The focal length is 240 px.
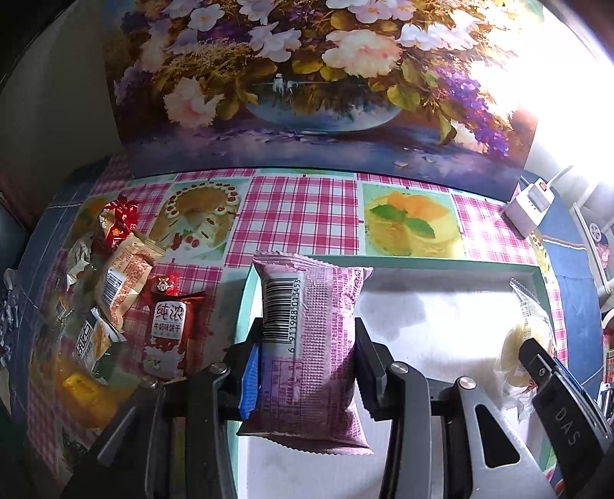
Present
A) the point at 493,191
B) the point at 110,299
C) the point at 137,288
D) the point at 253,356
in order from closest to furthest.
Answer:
the point at 253,356 → the point at 110,299 → the point at 137,288 → the point at 493,191

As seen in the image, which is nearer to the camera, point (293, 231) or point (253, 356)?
point (253, 356)

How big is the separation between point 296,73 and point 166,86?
0.166 meters

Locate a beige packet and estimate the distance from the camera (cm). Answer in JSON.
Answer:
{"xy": [123, 276], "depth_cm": 17.9}

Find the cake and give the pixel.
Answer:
(513, 349)

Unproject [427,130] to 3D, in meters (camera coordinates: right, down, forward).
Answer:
(0.135, -0.148, 0.206)

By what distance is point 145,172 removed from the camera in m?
0.290

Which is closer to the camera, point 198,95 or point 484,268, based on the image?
point 484,268

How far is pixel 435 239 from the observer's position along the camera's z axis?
0.705 ft

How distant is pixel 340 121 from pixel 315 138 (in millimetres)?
36

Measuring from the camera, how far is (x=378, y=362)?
0.255ft

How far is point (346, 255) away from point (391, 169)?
14.8 cm

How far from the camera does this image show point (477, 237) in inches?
8.44

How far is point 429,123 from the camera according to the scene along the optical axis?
199mm

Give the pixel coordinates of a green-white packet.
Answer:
[96,346]

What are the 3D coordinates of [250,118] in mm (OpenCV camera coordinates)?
(-64, -166, 227)

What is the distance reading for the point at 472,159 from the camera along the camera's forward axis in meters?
0.213

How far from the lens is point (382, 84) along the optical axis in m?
0.180

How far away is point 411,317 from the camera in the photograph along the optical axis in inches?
6.98

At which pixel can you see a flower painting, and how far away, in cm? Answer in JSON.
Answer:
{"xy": [307, 77], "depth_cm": 18.7}

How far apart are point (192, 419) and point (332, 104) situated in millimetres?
270

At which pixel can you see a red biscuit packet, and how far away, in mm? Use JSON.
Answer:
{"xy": [169, 334], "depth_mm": 158}

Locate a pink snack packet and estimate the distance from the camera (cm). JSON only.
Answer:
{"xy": [311, 346], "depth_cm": 8.9}
